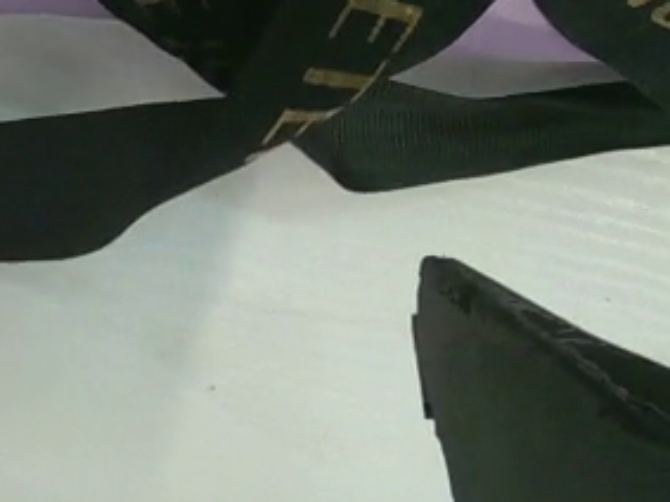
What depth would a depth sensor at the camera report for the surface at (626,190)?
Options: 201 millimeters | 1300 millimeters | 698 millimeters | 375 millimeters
201 millimeters
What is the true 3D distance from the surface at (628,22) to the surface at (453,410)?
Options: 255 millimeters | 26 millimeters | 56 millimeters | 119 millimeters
56 millimeters
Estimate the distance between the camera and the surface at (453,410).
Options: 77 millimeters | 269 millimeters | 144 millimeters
144 millimeters
